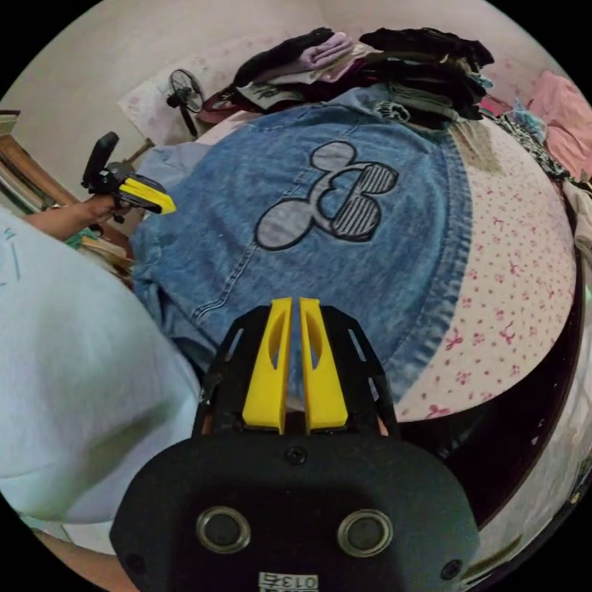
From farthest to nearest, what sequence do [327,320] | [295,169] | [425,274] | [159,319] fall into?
[295,169], [159,319], [425,274], [327,320]

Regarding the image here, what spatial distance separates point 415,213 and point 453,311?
0.162 metres

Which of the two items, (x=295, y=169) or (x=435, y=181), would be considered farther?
(x=295, y=169)

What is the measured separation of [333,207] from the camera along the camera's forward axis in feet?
1.008

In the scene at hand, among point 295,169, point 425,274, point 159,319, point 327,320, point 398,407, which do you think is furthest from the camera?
point 295,169

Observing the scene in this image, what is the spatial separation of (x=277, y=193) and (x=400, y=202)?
222 millimetres

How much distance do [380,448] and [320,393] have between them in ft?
0.094

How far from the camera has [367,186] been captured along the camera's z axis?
0.307 m

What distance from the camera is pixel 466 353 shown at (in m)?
0.188

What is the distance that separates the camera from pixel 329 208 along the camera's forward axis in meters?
0.308

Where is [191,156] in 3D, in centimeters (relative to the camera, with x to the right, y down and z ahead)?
(-35.5, -48.3, 53.1)

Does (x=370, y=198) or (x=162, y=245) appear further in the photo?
(x=162, y=245)

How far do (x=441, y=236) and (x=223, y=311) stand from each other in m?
0.341

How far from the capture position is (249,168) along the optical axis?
418 mm

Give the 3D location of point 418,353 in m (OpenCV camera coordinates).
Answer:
(0.138, 0.064, 0.194)

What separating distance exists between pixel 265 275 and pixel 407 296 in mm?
196

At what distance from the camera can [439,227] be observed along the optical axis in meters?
0.246

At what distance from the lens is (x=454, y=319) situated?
20.7cm

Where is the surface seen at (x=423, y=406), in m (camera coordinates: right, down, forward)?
(0.150, 0.128, 0.182)

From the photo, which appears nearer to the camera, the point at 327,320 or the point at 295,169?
the point at 327,320

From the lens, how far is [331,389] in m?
0.067

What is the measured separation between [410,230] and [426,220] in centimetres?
3.5

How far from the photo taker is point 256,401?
0.063m
